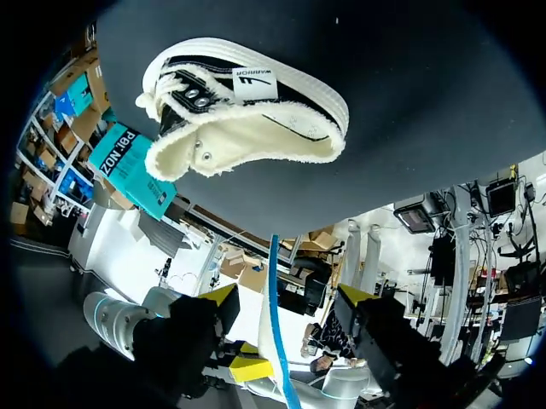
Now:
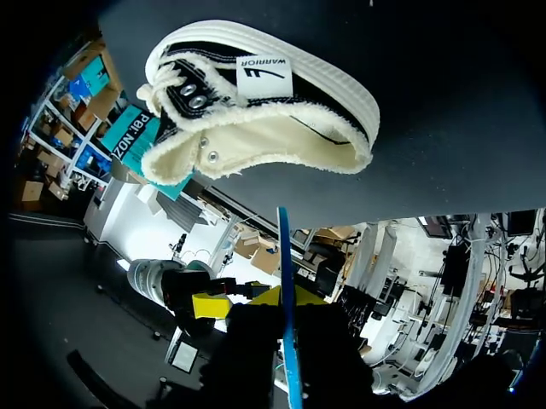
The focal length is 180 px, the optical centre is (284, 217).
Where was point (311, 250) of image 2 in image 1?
[297, 265]
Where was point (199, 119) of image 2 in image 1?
[205, 113]
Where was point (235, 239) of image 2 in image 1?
[220, 259]
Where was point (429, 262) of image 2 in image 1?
[416, 260]
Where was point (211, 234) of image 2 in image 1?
[195, 258]
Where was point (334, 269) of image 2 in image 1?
[322, 281]
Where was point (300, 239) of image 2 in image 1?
[285, 254]
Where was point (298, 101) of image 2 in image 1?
[283, 101]
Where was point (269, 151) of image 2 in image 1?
[257, 149]
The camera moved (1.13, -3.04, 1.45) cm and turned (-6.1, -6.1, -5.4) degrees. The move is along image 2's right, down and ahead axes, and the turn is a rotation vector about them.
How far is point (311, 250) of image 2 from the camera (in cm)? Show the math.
Same point in image 1: (297, 265)
Lens distortion: small
Without the rotation = (297, 265) rotated by (6.1, 6.1, 5.4) degrees = (312, 247)
Shift in y = 247 - 250 = -3 px, too small to triangulate
Depth: about 259.3 cm
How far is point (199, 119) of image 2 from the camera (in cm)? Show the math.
Same point in image 1: (205, 113)
Lens distortion: too large to triangulate
Depth: about 7.9 cm
